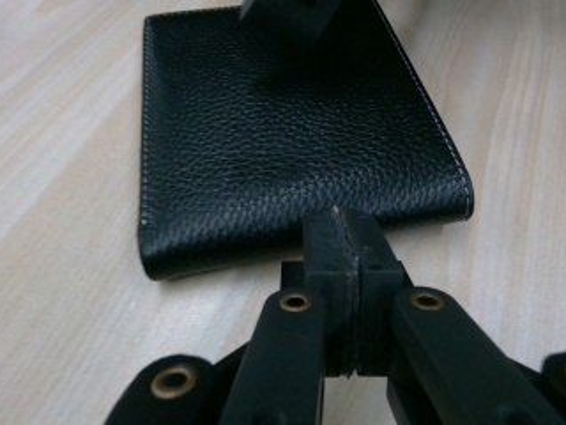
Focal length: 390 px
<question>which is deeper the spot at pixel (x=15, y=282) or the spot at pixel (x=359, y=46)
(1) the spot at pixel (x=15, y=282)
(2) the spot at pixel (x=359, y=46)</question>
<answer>(2)</answer>
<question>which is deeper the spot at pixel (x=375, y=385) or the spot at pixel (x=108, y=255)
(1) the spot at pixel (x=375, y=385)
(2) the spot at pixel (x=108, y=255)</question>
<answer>(2)</answer>
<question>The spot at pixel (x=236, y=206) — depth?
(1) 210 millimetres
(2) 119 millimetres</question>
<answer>(2)</answer>
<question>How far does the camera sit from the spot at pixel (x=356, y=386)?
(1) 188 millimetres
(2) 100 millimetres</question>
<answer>(2)</answer>
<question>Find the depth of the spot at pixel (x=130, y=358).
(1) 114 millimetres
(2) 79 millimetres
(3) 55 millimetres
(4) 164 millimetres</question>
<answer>(1)</answer>
